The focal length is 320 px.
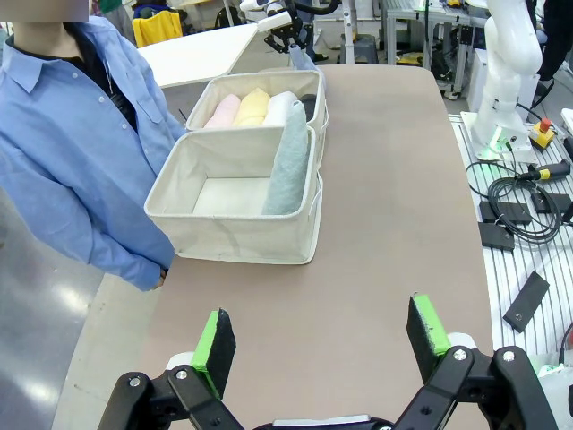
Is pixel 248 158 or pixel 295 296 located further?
pixel 248 158

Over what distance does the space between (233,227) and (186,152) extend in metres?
0.243

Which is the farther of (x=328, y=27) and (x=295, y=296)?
(x=328, y=27)

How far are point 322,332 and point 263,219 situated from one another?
0.664 ft

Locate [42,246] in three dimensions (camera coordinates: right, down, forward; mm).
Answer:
(-1788, 202, 1915)

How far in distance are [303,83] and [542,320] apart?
79.8cm

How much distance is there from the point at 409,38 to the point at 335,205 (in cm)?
247.6

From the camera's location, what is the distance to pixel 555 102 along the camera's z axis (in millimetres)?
2040

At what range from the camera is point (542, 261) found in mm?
622

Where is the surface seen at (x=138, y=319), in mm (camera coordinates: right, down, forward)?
(-744, 506, 1477)

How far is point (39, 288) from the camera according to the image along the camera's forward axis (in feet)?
5.585

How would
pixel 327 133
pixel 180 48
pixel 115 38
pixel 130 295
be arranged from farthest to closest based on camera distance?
pixel 130 295 → pixel 180 48 → pixel 327 133 → pixel 115 38

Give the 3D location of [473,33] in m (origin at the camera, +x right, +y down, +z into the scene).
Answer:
(1.329, -1.313, 1.753)

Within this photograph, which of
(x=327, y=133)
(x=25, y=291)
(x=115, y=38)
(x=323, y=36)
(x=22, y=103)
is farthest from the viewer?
(x=323, y=36)

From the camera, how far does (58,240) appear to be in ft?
1.879

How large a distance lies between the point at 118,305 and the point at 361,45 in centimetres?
232.6

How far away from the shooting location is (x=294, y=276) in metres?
0.561

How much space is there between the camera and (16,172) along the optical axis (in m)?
0.437

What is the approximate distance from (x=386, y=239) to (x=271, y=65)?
289.4cm

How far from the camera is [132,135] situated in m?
0.636

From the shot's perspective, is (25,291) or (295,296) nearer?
(295,296)

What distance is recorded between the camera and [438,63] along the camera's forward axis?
2.092 m

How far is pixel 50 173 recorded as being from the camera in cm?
50.8
